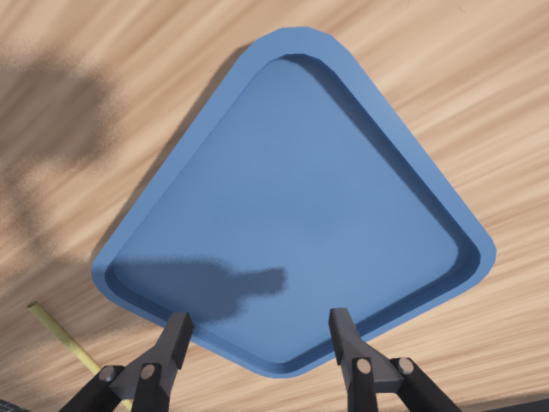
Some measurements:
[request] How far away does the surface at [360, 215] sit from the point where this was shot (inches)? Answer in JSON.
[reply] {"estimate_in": 4.6}
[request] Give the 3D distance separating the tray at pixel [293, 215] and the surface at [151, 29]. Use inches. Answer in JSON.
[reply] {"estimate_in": 3.8}
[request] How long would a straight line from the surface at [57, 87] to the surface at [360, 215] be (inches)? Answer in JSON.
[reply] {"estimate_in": 5.9}
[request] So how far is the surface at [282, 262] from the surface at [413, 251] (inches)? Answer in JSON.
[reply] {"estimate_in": 3.0}
